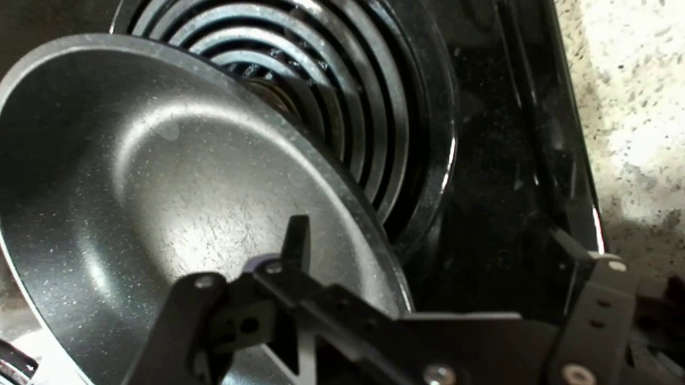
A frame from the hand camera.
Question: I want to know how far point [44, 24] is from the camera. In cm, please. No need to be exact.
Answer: 27

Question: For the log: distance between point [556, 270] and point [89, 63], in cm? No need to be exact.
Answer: 21

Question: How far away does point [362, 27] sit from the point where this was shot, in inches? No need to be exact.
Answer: 8

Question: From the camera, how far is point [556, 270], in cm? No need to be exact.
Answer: 14

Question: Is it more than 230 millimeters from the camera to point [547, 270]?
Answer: no

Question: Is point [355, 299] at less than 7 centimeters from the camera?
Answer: no

